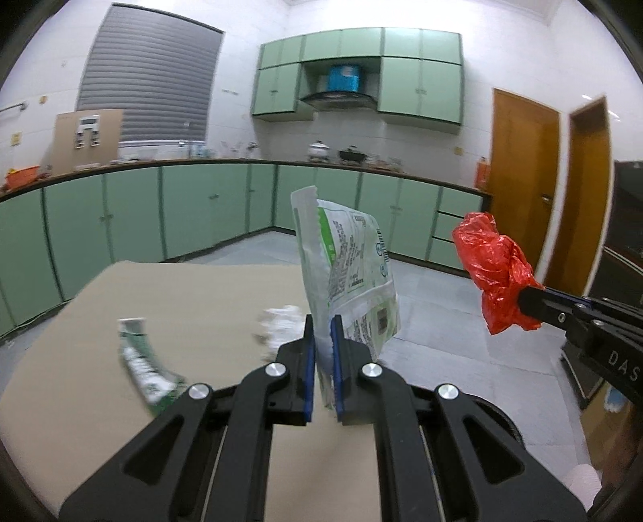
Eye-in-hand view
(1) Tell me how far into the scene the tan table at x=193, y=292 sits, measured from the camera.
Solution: 409 millimeters
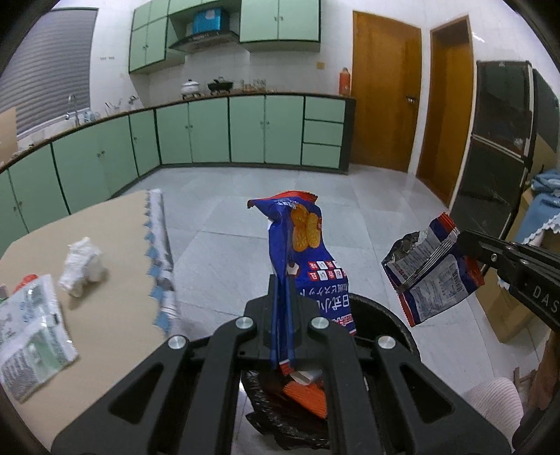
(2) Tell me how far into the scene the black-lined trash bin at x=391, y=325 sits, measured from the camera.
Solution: 380 millimeters
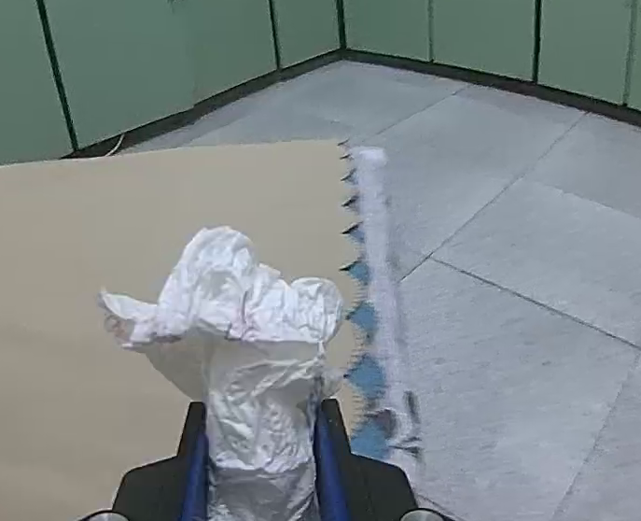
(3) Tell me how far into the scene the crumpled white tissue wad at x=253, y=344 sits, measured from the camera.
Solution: 119 millimeters
